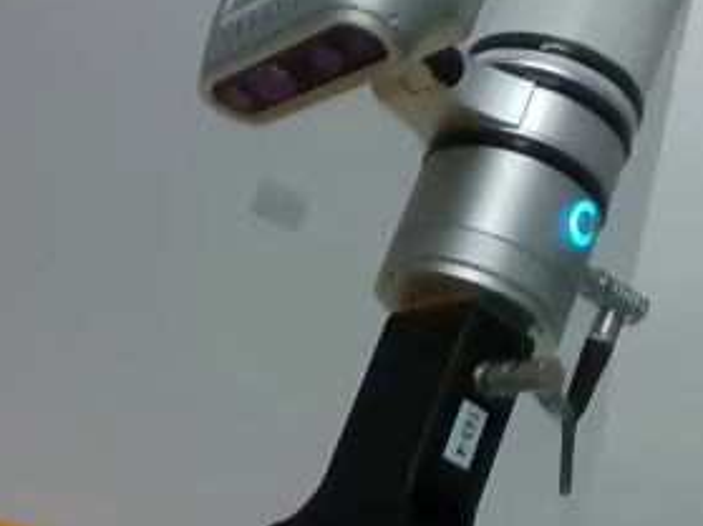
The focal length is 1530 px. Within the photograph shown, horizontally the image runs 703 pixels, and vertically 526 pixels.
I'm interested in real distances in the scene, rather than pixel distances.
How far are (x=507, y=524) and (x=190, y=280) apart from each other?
0.229 meters

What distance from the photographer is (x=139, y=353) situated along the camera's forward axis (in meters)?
0.897

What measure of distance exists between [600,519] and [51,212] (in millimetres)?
1895

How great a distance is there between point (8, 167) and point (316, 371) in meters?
0.225

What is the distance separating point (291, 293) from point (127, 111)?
0.485 ft

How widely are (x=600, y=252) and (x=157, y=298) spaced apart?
0.256m

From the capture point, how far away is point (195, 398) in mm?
890

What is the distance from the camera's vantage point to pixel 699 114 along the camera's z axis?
262.5 cm

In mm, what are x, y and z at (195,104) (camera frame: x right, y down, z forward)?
(-92, -94, 903)

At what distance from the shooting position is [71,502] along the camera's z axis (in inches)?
35.32

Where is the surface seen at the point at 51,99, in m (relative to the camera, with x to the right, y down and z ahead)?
(-0.180, -0.099, 0.917)

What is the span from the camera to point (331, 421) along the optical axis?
87.6 cm

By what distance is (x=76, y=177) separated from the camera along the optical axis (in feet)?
2.990

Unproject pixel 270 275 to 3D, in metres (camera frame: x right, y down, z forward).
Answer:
(-0.047, 0.007, 0.888)

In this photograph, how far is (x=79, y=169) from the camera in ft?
2.990

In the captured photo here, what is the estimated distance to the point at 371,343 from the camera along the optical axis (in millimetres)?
875

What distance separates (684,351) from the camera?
2.628 meters
